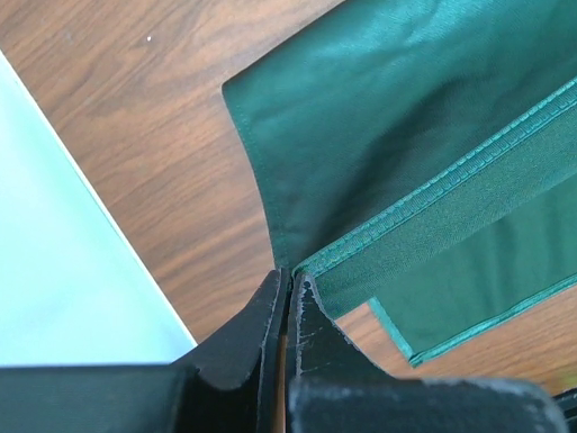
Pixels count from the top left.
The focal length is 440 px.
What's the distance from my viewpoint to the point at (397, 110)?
It's 28.7 cm away.
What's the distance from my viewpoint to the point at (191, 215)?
It's 33.5 cm away.
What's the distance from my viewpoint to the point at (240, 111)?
It's 30.6 cm away.
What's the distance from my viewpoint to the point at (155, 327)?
It's 36.6 cm away.
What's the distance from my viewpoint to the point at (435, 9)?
It's 26.3 cm away.
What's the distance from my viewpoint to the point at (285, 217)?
It's 31.8 cm away.
